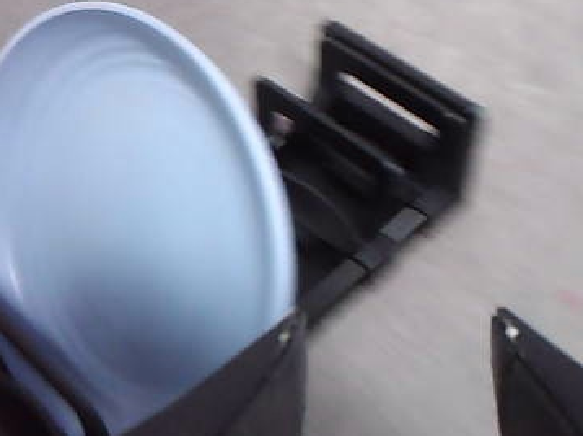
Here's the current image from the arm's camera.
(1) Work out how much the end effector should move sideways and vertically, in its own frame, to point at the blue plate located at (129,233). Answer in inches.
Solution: Shift 4.4 inches to the left and 2.1 inches down.
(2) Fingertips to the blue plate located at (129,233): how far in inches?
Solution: 8.1 inches in a straight line.
